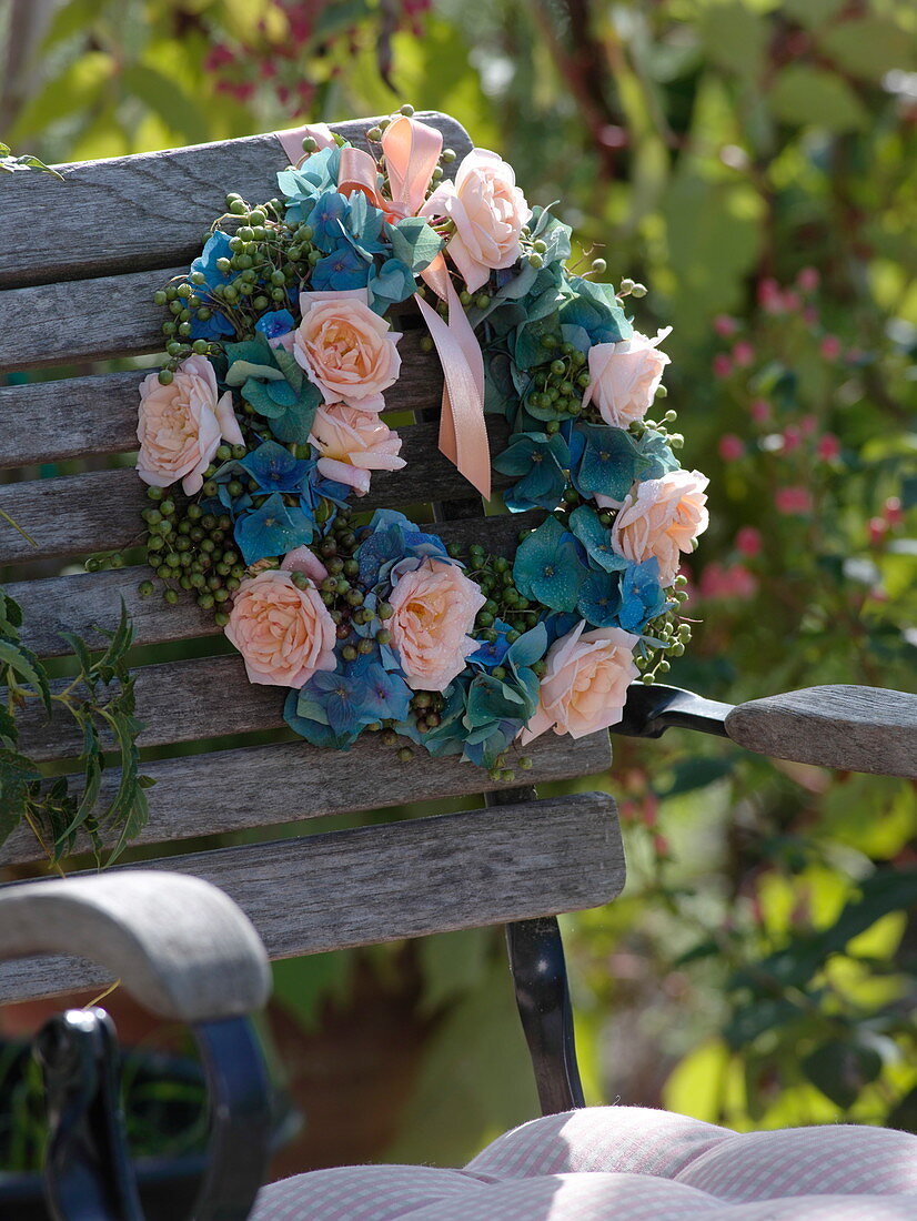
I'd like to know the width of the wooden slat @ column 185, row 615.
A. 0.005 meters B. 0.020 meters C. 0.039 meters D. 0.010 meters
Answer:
C.
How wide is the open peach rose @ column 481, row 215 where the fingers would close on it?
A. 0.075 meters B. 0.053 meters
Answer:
B.
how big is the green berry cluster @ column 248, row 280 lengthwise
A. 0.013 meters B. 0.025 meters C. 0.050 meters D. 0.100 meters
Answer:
D.
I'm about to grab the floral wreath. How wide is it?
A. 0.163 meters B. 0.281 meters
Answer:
B.
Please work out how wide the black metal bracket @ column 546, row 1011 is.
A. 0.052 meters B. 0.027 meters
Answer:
B.
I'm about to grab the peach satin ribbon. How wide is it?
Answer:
0.020 meters
